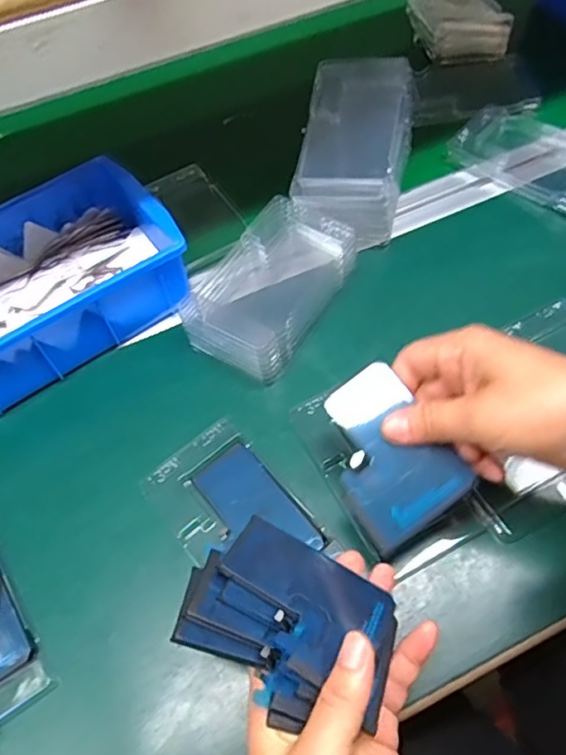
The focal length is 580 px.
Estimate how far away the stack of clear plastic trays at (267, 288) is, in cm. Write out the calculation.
Edge pixels: (318, 212), (216, 359)
Actual size ≈ 13.2 cm
Size in pixels = √((318 − 216)² + (359 − 212)²) = 179 px
Depth = focal length × actual size / size in pixels = 580 × 13.2 / 179 = 42.8 cm
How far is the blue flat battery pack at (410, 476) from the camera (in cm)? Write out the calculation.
Edge pixels: (333, 392), (434, 523)
Actual size ≈ 9.3 cm
Size in pixels = √((434 − 333)² + (523 − 392)²) = 165 px
Depth = focal length × actual size / size in pixels = 580 × 9.3 / 165 = 32.7 cm
